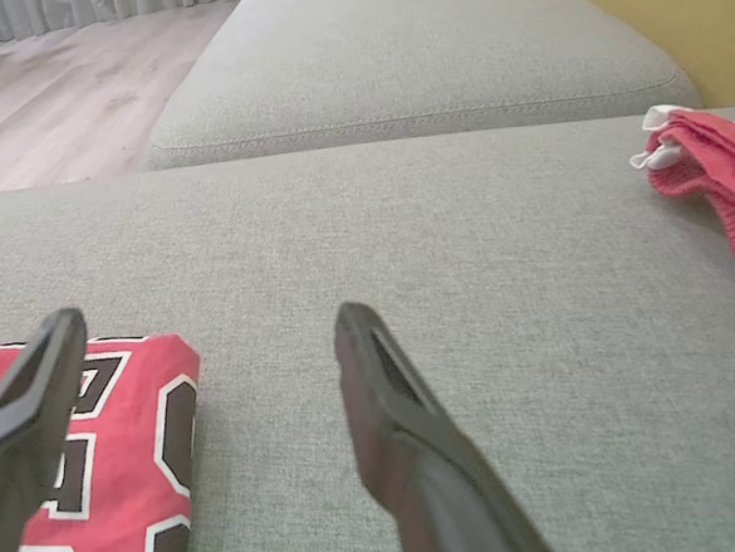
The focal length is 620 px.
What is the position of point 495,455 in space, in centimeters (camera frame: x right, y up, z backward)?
(4.0, -5.8, -21.8)

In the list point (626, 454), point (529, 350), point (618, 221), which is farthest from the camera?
point (618, 221)

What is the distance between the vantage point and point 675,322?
0.27 m

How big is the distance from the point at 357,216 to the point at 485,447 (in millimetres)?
160

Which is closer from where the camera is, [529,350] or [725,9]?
[529,350]

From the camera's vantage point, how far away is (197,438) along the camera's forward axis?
0.721 ft

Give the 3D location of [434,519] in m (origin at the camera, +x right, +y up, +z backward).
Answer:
(0.007, -0.028, -0.076)

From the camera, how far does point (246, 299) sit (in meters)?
0.29

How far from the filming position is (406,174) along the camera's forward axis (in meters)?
0.39

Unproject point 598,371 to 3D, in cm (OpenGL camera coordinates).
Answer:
(8.0, -3.4, -24.8)

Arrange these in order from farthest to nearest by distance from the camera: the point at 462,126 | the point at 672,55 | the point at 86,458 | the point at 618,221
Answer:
the point at 672,55 → the point at 462,126 → the point at 618,221 → the point at 86,458

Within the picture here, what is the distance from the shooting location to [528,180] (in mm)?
375

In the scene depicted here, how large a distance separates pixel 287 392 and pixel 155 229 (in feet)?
0.53

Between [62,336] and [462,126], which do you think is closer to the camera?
[62,336]

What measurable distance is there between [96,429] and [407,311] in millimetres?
142

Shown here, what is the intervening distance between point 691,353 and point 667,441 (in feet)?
0.14

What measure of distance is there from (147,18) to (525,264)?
3.65m

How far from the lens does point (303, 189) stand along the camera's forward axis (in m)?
0.39

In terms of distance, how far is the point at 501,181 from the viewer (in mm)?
377

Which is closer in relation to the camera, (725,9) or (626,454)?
(626,454)

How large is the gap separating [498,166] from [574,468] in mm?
219

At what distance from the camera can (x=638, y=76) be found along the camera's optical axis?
632 millimetres

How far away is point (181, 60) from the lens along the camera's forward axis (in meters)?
2.34
